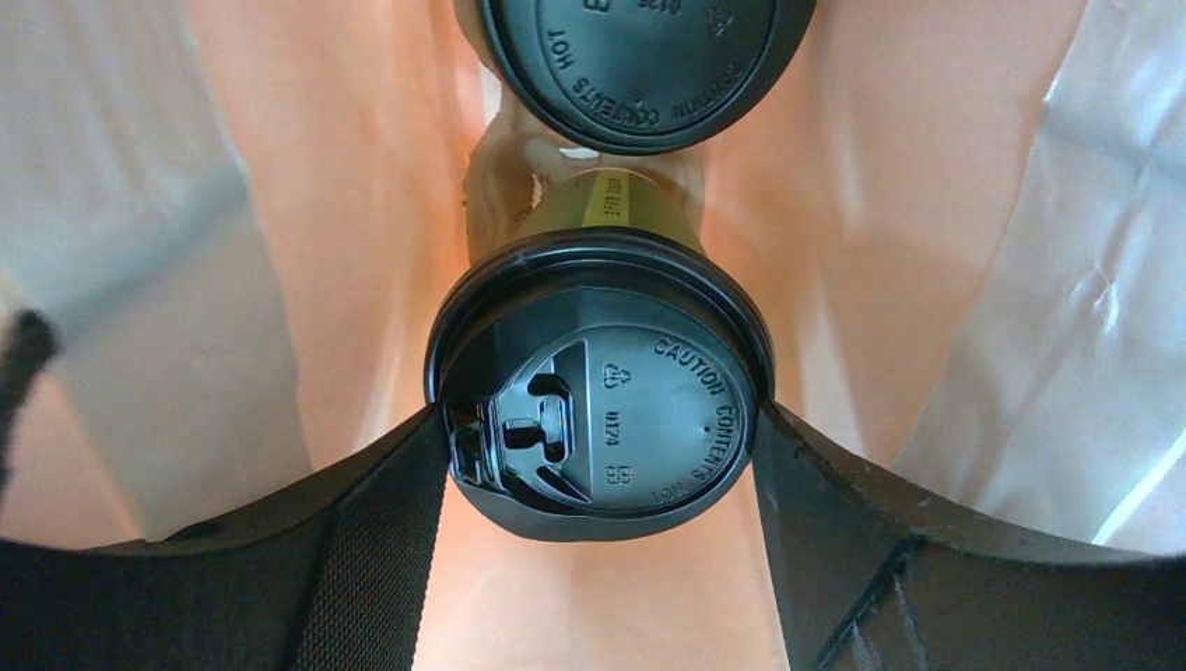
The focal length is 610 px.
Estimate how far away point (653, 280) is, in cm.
13.2
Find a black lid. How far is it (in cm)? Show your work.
Pixel: (599, 366)
Endpoints: (427, 384), (769, 384)
Size in the image = 769 - 427 = 342 px
Real size ~ 8.0 cm
Depth = focal length * real size / size in the image = 610 * 8.0 / 342 = 14.3 cm
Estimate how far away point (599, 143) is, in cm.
15.8
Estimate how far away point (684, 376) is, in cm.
13.5
